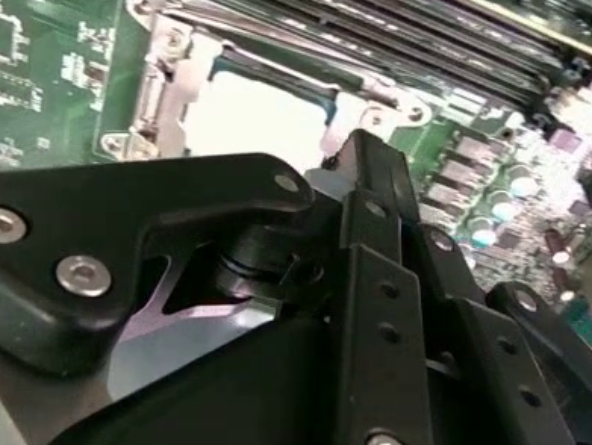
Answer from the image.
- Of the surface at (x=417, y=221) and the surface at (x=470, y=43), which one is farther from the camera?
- The surface at (x=470, y=43).
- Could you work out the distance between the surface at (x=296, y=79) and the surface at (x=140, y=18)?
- 5.3 cm.
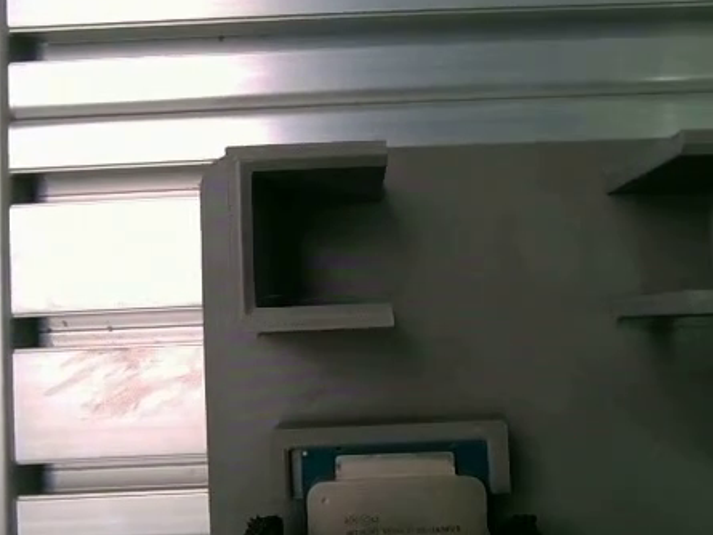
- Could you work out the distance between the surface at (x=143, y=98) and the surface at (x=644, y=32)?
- 14.2 cm.
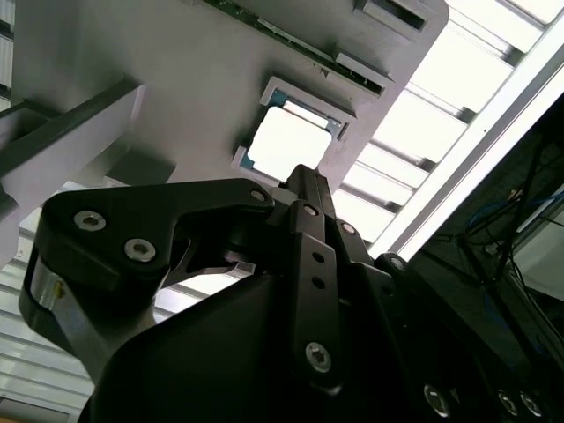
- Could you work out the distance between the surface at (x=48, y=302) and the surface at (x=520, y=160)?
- 135.9 cm.
